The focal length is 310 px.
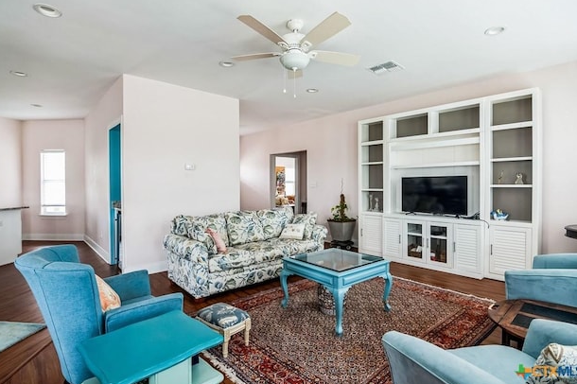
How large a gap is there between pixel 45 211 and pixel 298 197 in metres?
6.39

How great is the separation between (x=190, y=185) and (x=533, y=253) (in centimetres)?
484

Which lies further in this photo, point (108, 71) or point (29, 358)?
point (108, 71)

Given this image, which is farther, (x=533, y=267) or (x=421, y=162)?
(x=421, y=162)

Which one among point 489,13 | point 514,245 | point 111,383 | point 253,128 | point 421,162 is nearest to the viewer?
point 111,383

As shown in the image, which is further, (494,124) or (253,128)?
(253,128)

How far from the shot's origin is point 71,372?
184 cm

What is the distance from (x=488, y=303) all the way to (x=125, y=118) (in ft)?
16.5

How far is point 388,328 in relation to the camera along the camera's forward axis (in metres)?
2.73

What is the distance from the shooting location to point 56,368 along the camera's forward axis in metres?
2.23

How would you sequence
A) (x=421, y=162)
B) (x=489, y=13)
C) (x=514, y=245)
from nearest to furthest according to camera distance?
(x=489, y=13)
(x=514, y=245)
(x=421, y=162)

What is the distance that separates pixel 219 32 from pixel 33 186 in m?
7.08

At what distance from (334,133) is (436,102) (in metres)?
2.18

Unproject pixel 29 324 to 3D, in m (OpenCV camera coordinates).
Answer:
(-2.44, 1.25, 2.95)

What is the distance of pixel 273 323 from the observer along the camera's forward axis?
285 centimetres

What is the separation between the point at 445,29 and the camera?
9.68 ft

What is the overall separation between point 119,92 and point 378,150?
174 inches

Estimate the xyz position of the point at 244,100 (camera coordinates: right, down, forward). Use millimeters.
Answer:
(-794, -1654, 5553)

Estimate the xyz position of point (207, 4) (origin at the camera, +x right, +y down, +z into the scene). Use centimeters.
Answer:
(-67, -155, 253)

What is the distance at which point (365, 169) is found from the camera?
5.89 metres

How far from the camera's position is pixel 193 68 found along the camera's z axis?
397cm

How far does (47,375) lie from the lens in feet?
7.03

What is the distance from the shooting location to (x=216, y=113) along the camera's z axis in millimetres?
5234
